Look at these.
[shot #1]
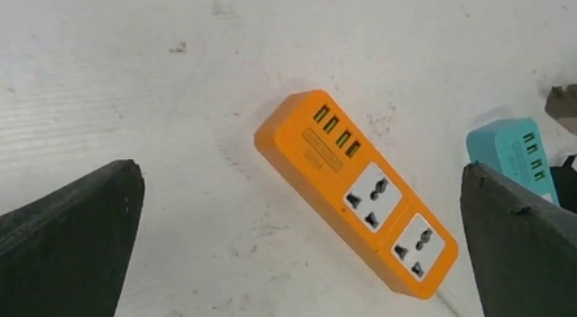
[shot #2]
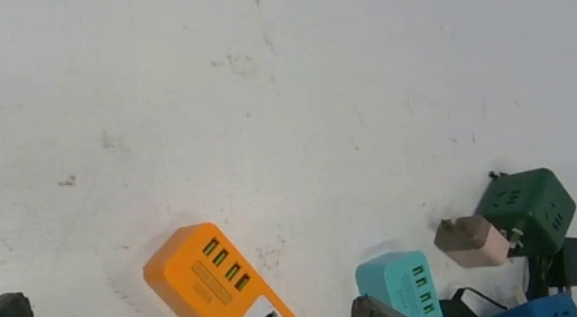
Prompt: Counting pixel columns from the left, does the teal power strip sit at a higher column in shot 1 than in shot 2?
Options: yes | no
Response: yes

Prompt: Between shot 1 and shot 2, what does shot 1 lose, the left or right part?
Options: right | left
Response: right

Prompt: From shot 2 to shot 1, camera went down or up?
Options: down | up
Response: down

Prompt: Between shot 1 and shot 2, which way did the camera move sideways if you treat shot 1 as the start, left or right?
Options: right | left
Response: right

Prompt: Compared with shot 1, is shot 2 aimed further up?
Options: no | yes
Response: yes

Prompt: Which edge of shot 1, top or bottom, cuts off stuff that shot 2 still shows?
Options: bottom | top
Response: top

